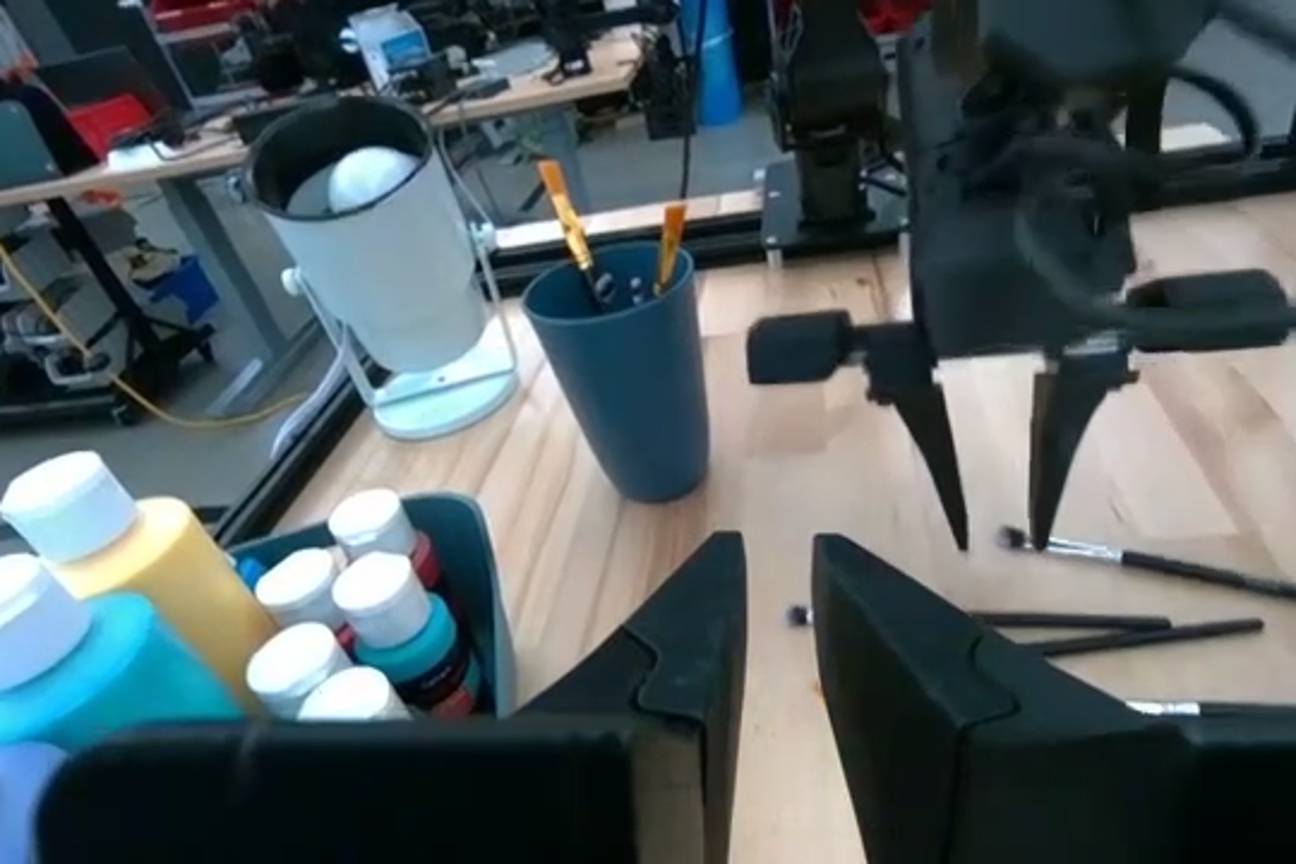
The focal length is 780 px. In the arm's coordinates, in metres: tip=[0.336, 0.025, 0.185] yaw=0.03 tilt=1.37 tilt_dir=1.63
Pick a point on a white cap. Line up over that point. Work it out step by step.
White cap: pixel (13, 622)
Where the gripper would land: below the picture
Error right in the picture ≈ -0.188 m
Error up in the picture ≈ 0.054 m
Picture right, in the arm's axes = (cos(yaw), sin(yaw)) = (cos(0.03), sin(0.03)) = (1.000, 0.030)
Picture up, in the arm's axes = (-sin(yaw), cos(yaw)) = (-0.030, 1.000)
Move = error right × picture right + error up × picture up = -0.188 × (1.000, 0.030) + 0.054 × (-0.030, 1.000) = (-0.190, 0.048) m
Target = tip + move = (0.336, 0.025) + (-0.190, 0.048) = (0.146, 0.073) m
Length of the move = √((-0.190)² + 0.048²) = 0.196 m
Lined up before the move (within 0.02 m)? 0.196 ≥ 0.02, so no
